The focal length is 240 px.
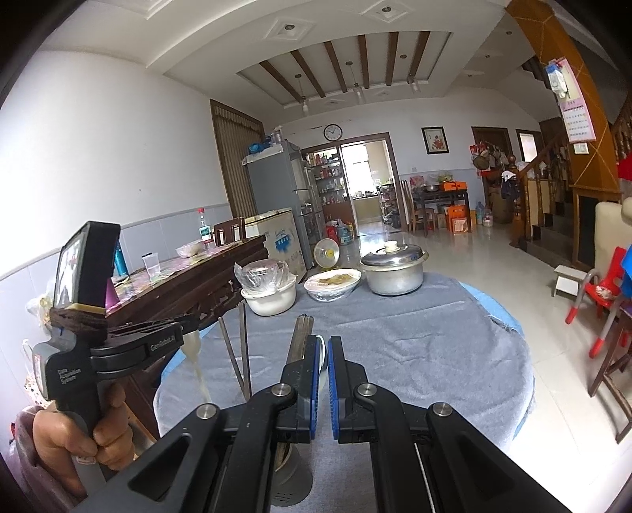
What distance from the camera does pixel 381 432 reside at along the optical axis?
0.06 m

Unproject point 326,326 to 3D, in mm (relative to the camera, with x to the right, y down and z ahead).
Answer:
(15, 121, 605)

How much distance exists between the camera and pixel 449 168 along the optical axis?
3986 mm

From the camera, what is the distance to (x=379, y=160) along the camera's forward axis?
14.607 ft

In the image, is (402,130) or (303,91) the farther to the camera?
(402,130)

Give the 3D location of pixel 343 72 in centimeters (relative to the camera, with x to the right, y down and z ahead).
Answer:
(33.4, -301.2, 257.4)

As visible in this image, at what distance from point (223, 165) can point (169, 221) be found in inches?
47.47

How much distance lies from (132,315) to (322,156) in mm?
4815

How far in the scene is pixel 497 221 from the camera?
3739 millimetres

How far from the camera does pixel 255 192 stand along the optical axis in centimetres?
314.2

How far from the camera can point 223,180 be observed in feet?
8.39

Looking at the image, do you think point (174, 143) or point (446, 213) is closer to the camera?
point (174, 143)

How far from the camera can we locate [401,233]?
14.596 feet

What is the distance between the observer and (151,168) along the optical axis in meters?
1.50

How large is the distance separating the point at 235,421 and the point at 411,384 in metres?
0.36

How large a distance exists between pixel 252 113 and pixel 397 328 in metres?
4.23

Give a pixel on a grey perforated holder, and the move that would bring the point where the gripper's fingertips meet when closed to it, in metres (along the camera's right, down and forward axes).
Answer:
[290, 485], offset (-0.031, 0.180, 0.054)

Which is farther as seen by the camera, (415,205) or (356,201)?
(356,201)
